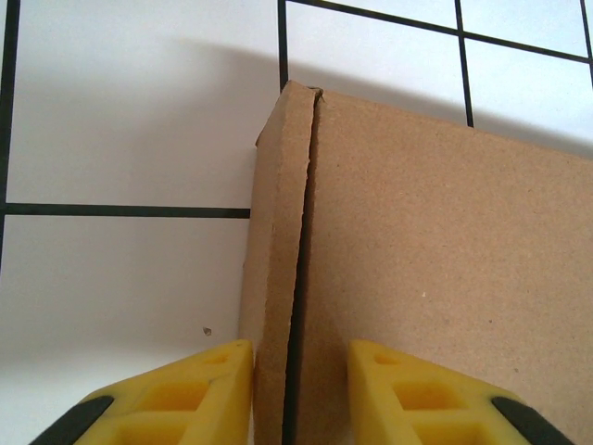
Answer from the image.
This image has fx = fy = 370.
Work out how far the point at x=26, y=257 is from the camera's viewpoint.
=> 0.120 m
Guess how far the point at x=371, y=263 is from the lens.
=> 0.100 m
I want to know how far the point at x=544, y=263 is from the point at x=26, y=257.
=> 0.170 m
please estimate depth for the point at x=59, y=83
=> 0.131 m
